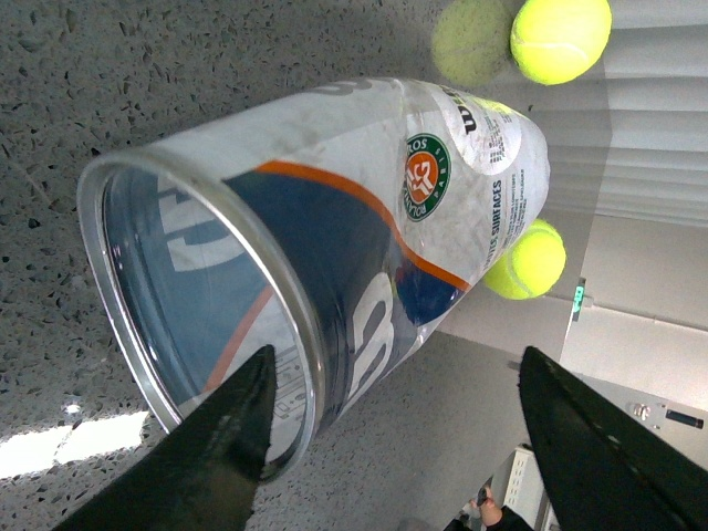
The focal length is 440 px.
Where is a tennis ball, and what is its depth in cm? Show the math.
Position in the image: (559, 35)
Opposite edges: (510, 42), (606, 42)
Size in pixels = 606 - 510 = 96 px
True size: about 6.4 cm
Distance = focal length * true size / size in pixels = 440 * 6.4 / 96 = 29.3 cm
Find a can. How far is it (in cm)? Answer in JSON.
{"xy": [360, 172], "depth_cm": 10.9}
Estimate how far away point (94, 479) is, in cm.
12.7
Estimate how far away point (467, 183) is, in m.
0.16
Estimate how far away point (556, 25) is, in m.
0.30
